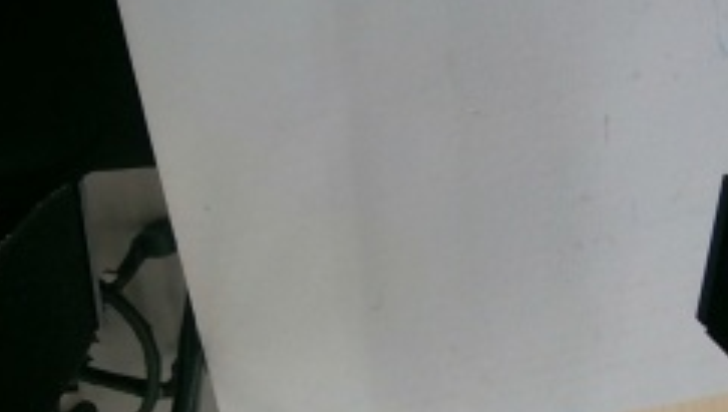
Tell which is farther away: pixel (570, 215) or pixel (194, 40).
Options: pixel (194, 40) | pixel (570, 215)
pixel (570, 215)
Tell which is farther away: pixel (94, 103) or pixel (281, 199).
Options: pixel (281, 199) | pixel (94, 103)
pixel (94, 103)
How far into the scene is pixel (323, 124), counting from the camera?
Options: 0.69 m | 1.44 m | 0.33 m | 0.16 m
0.33 m
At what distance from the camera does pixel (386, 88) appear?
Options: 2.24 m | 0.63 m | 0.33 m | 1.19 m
0.33 m
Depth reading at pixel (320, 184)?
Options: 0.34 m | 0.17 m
0.34 m
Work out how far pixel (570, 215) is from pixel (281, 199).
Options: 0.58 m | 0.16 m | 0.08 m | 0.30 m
0.16 m
